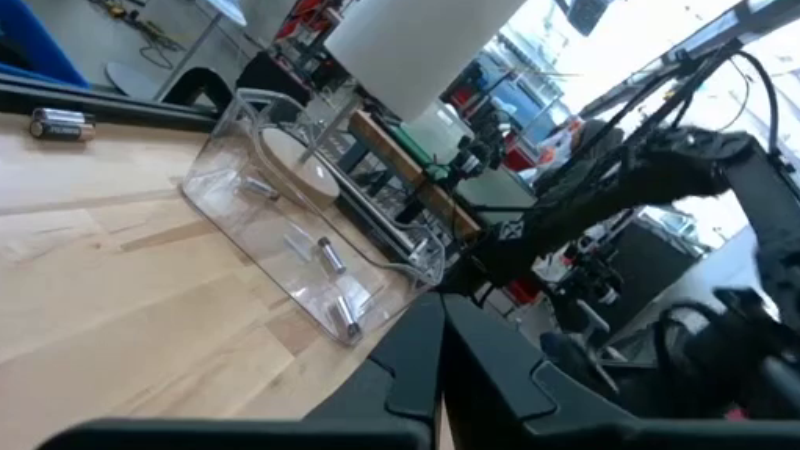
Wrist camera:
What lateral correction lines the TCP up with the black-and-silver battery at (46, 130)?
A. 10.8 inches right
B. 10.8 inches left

B

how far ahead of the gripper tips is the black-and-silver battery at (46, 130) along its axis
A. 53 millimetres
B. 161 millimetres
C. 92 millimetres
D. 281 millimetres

D

